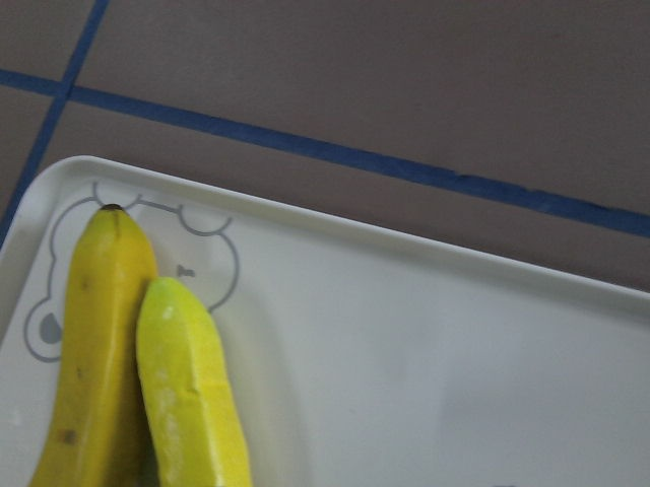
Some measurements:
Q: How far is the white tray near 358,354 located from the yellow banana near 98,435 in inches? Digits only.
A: 4.7
